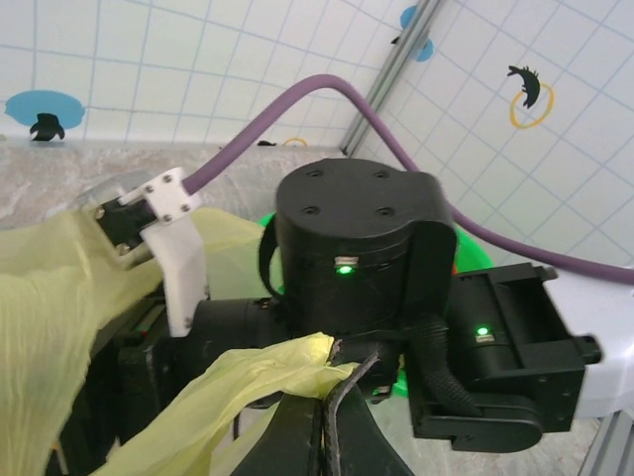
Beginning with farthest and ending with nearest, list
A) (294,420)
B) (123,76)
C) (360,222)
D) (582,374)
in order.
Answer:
(123,76) > (582,374) > (360,222) > (294,420)

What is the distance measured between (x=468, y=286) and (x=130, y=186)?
0.171m

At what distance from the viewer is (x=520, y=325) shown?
7.07 inches

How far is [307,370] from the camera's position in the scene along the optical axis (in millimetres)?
81

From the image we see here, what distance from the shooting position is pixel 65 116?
54.4 centimetres

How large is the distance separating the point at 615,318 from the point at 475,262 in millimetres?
469

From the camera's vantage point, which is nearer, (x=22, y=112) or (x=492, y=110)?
(x=22, y=112)

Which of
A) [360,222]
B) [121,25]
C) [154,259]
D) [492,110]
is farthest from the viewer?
[492,110]

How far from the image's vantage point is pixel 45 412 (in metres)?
0.133

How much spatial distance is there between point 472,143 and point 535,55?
0.588 feet

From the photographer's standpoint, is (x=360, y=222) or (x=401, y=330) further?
(x=401, y=330)

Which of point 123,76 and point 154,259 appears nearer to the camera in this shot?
point 154,259

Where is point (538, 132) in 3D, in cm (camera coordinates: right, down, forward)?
(39.6, -19.1, 68.5)

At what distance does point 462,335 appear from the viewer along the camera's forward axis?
0.182 metres

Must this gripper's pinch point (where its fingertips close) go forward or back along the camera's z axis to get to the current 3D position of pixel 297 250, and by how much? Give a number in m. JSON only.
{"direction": "forward", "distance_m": 0.043}

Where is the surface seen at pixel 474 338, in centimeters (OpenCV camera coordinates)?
(7.3, 4.5, 17.8)

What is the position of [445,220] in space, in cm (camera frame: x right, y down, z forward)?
(4.5, -0.7, 13.6)

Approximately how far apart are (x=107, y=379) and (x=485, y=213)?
0.754 m

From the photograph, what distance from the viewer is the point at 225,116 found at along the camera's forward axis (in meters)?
0.706

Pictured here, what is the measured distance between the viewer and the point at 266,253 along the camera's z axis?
173 mm

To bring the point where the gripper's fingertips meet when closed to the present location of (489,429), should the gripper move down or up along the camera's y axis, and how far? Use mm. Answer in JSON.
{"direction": "down", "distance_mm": 47}

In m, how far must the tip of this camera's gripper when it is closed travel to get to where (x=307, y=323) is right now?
0.063

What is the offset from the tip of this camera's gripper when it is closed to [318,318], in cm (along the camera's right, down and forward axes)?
(0.0, -0.2, 5.8)

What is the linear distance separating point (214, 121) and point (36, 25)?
0.951 feet

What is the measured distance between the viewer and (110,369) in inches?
6.19

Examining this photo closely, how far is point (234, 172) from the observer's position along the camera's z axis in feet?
2.167

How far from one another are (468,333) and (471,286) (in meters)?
0.031
